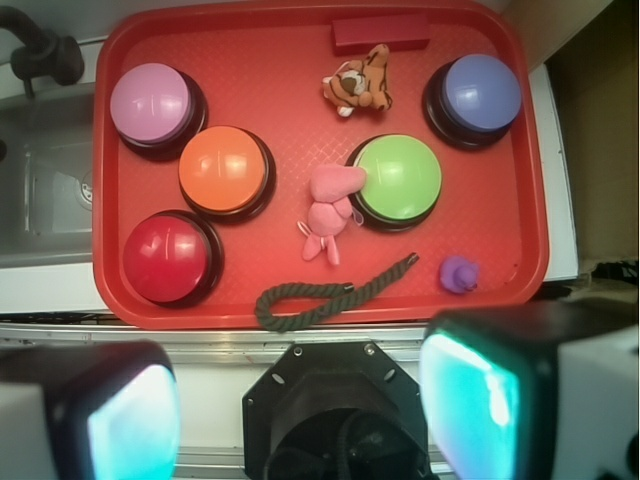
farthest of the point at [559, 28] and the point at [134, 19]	point at [134, 19]
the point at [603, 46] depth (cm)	27.2
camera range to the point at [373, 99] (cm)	28.6
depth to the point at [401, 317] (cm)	28.6
